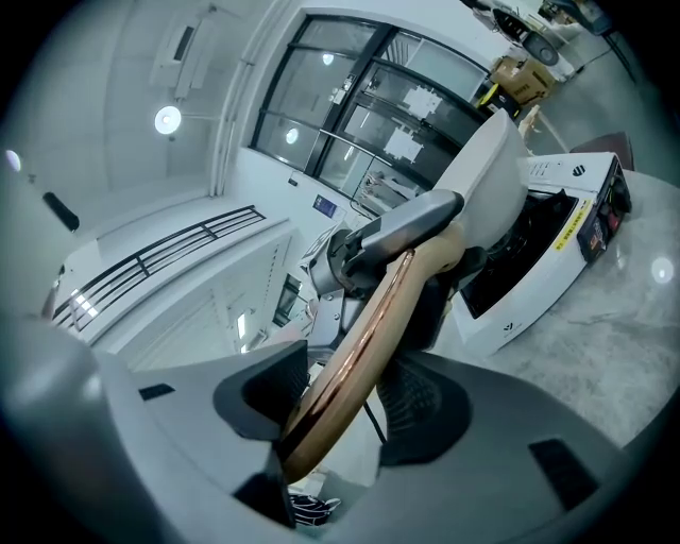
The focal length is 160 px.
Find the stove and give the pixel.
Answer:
[532,254]

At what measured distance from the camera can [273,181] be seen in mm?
2791

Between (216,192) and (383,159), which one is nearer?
(383,159)

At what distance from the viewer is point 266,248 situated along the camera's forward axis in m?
2.521

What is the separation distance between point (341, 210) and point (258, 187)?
1.865m

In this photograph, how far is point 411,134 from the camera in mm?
1932

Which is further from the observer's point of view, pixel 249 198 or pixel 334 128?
pixel 249 198

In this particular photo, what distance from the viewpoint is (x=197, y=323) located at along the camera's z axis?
2.047 metres

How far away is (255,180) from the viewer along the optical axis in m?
2.871

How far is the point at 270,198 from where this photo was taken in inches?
117.81

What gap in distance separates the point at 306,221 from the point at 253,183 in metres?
1.468

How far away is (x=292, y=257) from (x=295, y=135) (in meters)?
2.528

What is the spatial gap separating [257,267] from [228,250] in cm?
123.4

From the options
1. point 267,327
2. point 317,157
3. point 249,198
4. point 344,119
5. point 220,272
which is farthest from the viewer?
point 267,327

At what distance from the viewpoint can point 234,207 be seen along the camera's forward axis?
2987mm

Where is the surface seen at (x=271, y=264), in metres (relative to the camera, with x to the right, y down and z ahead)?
(-1.691, -0.084, 3.719)

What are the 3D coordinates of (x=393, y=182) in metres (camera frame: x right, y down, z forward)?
(0.738, -1.204, 2.061)

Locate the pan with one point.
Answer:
[483,171]

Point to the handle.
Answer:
[368,340]

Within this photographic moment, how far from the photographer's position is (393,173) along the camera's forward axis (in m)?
2.328
